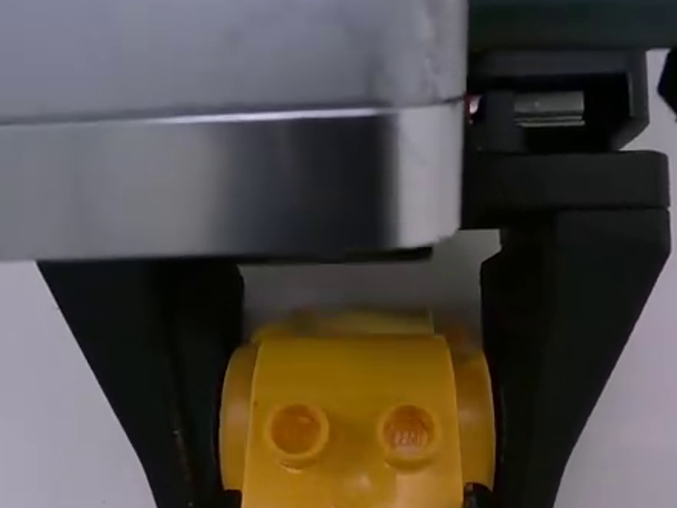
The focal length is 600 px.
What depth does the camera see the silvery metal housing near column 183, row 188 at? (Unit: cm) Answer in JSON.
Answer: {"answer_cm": 5.2}
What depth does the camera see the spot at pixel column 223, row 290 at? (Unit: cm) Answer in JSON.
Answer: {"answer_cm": 14.0}
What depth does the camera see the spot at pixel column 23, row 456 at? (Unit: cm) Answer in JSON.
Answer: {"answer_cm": 14.6}
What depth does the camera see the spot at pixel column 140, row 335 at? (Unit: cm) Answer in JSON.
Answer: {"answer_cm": 9.8}
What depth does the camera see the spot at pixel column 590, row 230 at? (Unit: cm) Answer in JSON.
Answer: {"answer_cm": 9.2}
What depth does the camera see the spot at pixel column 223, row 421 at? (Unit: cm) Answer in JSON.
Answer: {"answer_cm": 9.7}
